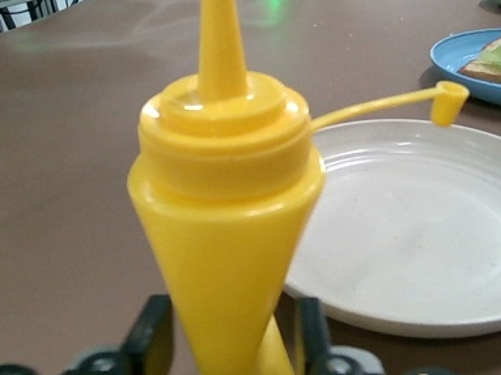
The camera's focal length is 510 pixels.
jaw tip to the yellow squeeze bottle distance: 9.2 centimeters.
the white plate at <445, 230> from gripper fingertips: 16.6 centimeters.
